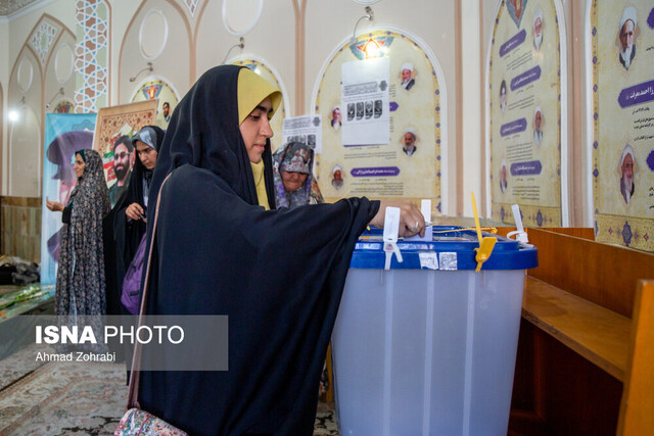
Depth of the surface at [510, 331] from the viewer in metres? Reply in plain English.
Approximately 1.26 metres.

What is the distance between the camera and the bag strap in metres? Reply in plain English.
I'd say 1.34 metres.

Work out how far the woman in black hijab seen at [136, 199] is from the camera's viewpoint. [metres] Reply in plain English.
Around 3.17 metres.

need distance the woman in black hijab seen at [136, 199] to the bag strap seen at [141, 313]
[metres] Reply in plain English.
About 1.97 metres, straight-line.

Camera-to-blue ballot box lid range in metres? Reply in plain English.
About 1.23 metres.

